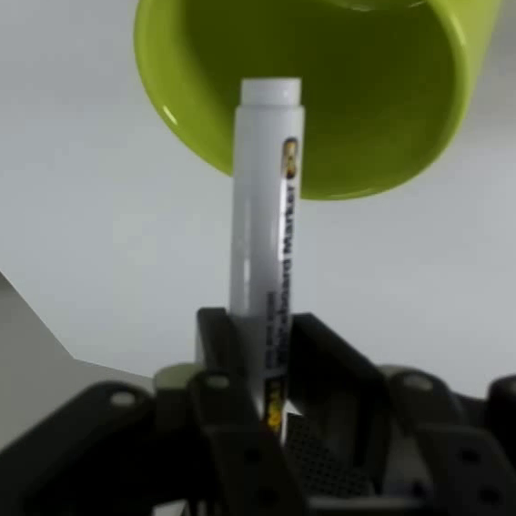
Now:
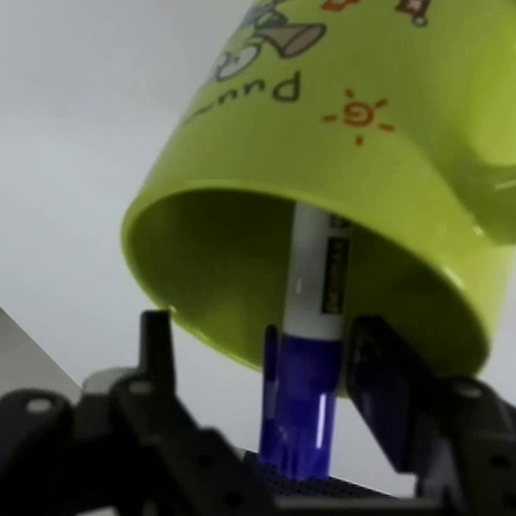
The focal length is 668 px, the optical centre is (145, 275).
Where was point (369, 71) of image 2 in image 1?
out of view
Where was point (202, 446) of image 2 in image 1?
on the gripper
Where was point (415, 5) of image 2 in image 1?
out of view
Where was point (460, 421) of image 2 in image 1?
on the gripper
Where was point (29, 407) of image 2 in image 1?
on the gripper
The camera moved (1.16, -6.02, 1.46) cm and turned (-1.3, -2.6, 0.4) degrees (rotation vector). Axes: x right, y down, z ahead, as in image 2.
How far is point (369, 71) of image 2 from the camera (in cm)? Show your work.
Match in image 1: out of view, so can't triangulate
Depth ~ 13.3 cm
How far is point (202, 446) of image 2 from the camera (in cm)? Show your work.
Match in image 1: it moves with the camera, so can't triangulate
Depth ~ 10.1 cm
